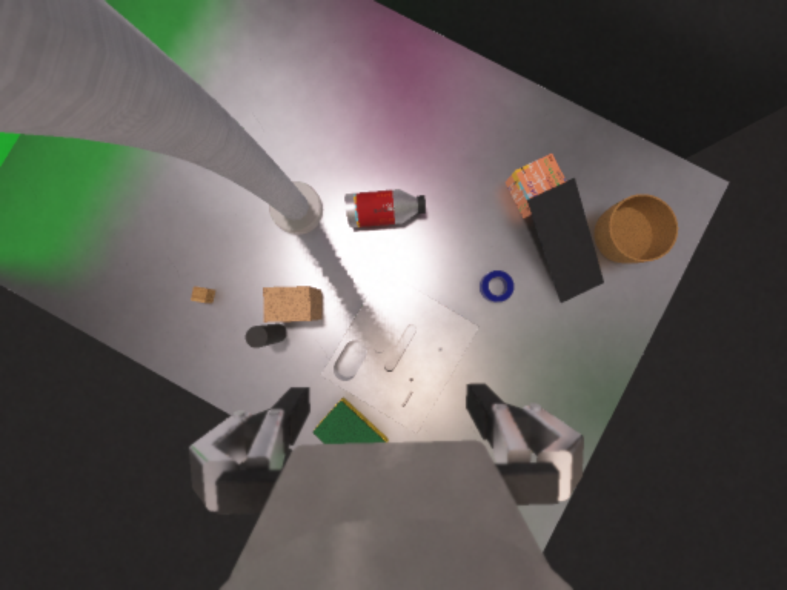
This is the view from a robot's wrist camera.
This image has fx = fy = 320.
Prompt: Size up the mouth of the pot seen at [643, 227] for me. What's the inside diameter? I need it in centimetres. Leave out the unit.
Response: 10

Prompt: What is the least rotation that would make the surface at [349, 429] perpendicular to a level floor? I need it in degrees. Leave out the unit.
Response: 90

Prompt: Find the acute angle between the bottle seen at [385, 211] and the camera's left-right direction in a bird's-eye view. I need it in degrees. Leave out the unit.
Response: 5

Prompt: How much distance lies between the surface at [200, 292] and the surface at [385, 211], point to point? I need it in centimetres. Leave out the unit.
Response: 34

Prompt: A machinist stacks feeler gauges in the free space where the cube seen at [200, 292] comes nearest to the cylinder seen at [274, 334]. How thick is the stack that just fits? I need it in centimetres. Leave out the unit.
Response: 11

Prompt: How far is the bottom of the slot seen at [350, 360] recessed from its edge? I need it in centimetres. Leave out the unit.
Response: 3

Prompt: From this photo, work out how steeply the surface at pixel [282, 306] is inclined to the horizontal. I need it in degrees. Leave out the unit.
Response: 0

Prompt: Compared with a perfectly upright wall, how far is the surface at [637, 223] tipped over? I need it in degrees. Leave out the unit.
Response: 89

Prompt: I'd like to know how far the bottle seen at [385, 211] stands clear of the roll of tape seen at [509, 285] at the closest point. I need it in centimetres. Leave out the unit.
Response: 15

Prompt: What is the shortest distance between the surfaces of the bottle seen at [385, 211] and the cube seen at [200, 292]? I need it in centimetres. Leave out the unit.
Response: 26

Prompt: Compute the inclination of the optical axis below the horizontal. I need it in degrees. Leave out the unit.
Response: 87

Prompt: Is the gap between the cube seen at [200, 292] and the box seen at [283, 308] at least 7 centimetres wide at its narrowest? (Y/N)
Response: Y

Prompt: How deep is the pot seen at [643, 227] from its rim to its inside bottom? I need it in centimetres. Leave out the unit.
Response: 4

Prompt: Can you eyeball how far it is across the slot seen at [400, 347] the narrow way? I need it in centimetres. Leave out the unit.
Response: 2

